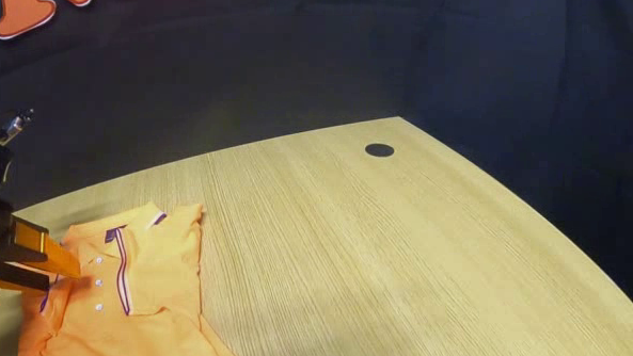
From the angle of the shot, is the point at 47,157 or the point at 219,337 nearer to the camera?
the point at 219,337

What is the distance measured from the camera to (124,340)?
0.853ft

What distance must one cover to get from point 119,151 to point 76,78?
18.6 centimetres

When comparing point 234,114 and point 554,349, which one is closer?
point 554,349

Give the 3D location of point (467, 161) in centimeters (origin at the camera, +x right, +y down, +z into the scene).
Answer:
(26.7, -4.3, 57.0)

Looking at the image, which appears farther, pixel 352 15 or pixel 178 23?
pixel 352 15

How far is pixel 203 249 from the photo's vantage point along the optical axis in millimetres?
395

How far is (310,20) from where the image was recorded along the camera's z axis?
53.0cm

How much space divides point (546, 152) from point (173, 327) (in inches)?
35.11

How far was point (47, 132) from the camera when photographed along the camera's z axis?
0.472 metres

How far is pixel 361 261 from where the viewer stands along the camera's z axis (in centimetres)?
36.8

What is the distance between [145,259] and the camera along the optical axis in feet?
1.193

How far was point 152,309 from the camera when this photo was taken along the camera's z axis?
29.8 cm

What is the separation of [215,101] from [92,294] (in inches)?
16.26

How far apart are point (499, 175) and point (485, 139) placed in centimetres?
11.1

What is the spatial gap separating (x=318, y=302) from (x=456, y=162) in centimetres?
38.9

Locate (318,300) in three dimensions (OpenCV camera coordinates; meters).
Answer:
(0.004, 0.137, 0.320)

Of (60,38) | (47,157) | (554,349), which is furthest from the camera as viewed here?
(47,157)

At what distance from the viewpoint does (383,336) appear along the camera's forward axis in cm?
27.8

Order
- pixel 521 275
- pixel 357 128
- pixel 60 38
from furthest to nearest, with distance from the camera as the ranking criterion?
pixel 357 128 > pixel 60 38 > pixel 521 275

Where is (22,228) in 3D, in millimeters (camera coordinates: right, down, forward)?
(-277, 40, 234)

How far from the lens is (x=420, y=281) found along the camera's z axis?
33.6 cm
